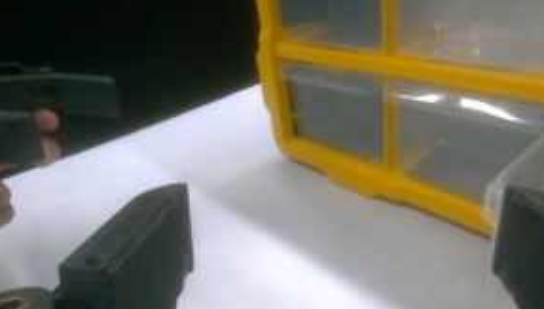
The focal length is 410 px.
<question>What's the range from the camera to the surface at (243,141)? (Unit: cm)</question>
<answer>48.7 cm.</answer>
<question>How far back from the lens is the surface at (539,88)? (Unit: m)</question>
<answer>0.214 m.</answer>
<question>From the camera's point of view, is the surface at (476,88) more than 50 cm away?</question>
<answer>Nope.</answer>
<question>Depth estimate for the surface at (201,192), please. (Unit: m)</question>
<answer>0.398 m.</answer>
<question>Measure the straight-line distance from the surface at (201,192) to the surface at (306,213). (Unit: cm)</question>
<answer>11.1 cm.</answer>
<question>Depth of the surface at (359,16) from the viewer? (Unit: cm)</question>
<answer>30.6 cm.</answer>
